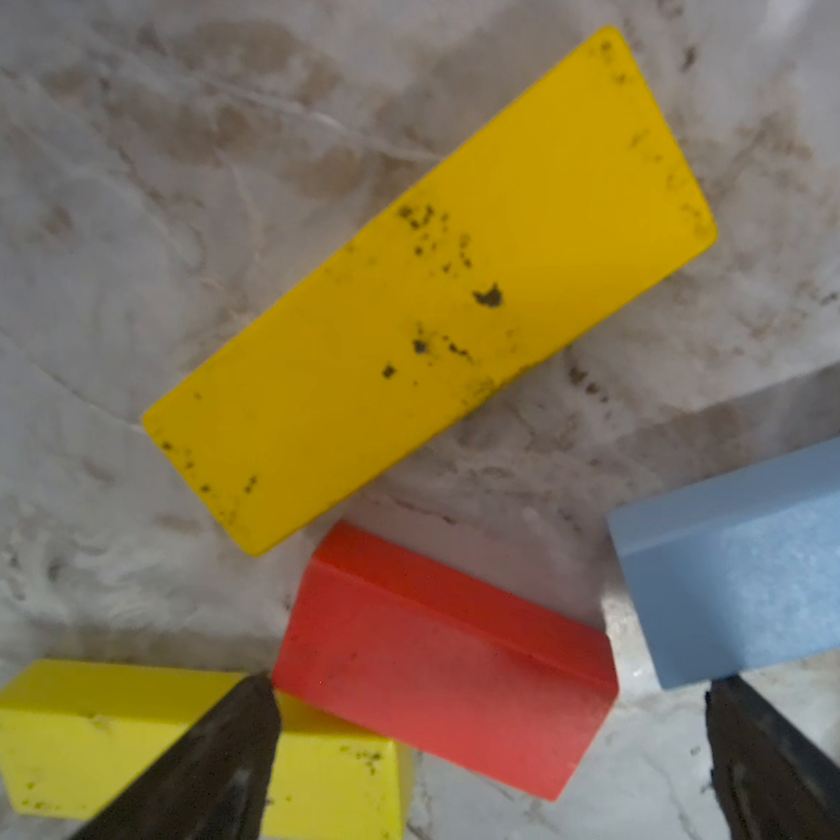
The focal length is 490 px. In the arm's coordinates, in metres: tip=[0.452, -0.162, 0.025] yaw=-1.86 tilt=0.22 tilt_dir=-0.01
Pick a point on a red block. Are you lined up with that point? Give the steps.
Red block: pixel (417, 652)
Where the gripper would land: (489, 698)
Offset right in the image ~ -0.013 m
Offset up in the image ~ 0.012 m
Image right, in the arm's axes = (cos(yaw), sin(yaw)) = (cos(-1.86), sin(-1.86)) = (-0.285, -0.958)
Image up, in the arm's axes = (-sin(yaw), cos(yaw)) = (0.958, -0.285)
Move = offset right * image right + offset up * image up = -0.013 * (-0.285, -0.958) + 0.012 * (0.958, -0.285) = (0.015, 0.009) m
New position = tip + move = (0.452, -0.162) + (0.015, 0.009) = (0.467, -0.153) m
Length of the move = sqrt(0.015**2 + 0.009**2) = 0.017 m
Lined up (within 0.02 m)? 0.017 < 0.02, so yes
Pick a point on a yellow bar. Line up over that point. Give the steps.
Yellow bar: pixel (559, 212)
Where the gripper would land: (489, 698)
Offset right in the image ~ 0.011 m
Offset up in the image ~ 0.082 m
Image right, in the arm's axes = (cos(yaw), sin(yaw)) = (cos(-1.86), sin(-1.86)) = (-0.285, -0.958)
Image up, in the arm's axes = (-sin(yaw), cos(yaw)) = (0.958, -0.285)
Move = offset right * image right + offset up * image up = 0.011 * (-0.285, -0.958) + 0.082 * (0.958, -0.285) = (0.075, -0.034) m
New position = tip + move = (0.452, -0.162) + (0.075, -0.034) = (0.527, -0.196) m
Length of the move = sqrt(0.075**2 + (-0.034)**2) = 0.082 m
Already lined up (within 0.02 m)? 0.082 >= 0.02, so no
